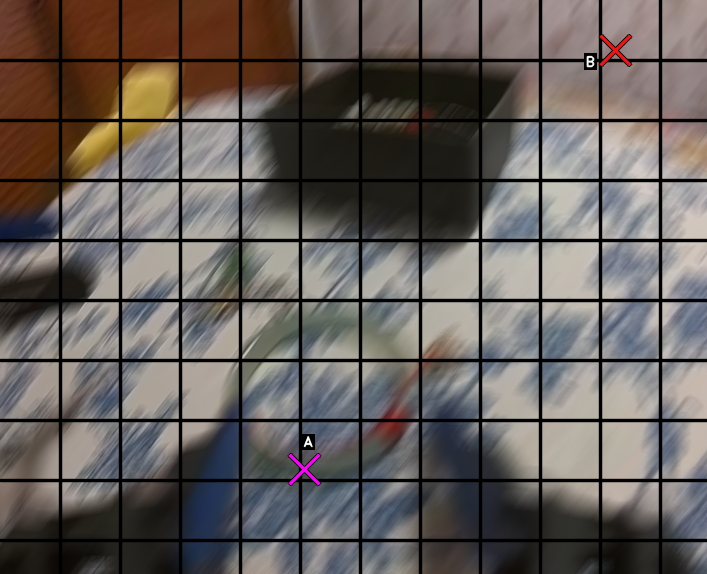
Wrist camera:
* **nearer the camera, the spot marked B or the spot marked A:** the spot marked A
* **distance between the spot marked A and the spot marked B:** 211.4 centimetres
